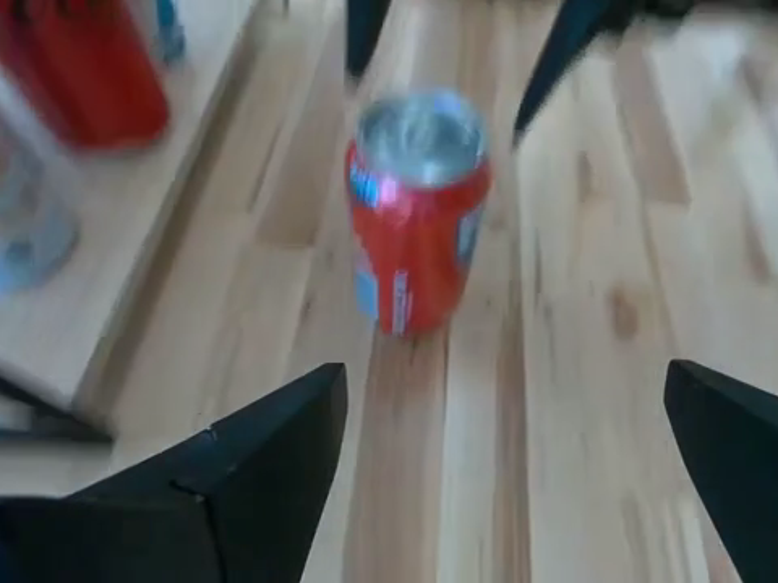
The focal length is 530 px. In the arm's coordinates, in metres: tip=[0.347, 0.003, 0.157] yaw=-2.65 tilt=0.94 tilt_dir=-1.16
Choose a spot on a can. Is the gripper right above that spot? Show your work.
Can: pixel (415, 212)
Where the gripper would land: (449, 531)
Offset right in the image ≈ -0.024 m
Offset up in the image ≈ 0.100 m
Image right, in the arm's axes = (cos(yaw), sin(yaw)) = (cos(-2.65), sin(-2.65)) = (-0.882, -0.472)
Image up, in the arm's axes = (-sin(yaw), cos(yaw)) = (0.472, -0.882)
Move = offset right × image right + offset up × image up = -0.024 × (-0.882, -0.472) + 0.100 × (0.472, -0.882) = (0.068, -0.077) m
Goal = tip + move = (0.347, 0.003) + (0.068, -0.077) = (0.415, -0.074) m
Length of the move = √(0.068² + (-0.077)²) = 0.103 m
Lined up (within 0.02 m)? 0.103 ≥ 0.02, so no
